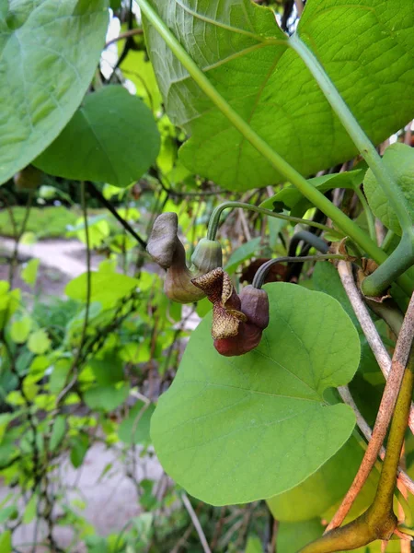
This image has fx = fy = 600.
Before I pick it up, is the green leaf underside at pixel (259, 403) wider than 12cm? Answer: No.
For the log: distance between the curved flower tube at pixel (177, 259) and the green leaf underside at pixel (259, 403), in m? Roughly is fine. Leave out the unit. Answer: 0.05
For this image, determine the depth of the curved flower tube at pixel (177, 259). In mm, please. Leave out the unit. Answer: 162
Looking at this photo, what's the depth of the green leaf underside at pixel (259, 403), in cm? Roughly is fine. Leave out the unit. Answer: 16
